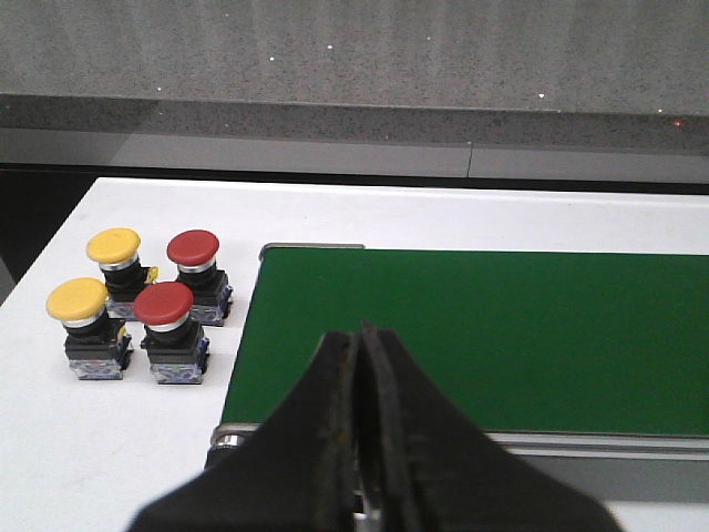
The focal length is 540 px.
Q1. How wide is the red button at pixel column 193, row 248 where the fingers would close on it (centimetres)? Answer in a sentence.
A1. Measured across, the red button at pixel column 193, row 248 comes to 3.7 centimetres.

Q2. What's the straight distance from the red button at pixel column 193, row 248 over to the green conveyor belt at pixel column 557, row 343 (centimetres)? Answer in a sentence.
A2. The distance separating the red button at pixel column 193, row 248 and the green conveyor belt at pixel column 557, row 343 is roughly 26.1 centimetres.

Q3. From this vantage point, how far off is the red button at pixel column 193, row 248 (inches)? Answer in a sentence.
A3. The red button at pixel column 193, row 248 sits 15.9 inches from the camera.

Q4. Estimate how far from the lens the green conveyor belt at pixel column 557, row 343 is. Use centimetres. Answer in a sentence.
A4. The green conveyor belt at pixel column 557, row 343 lies at roughly 34.3 centimetres from the camera.

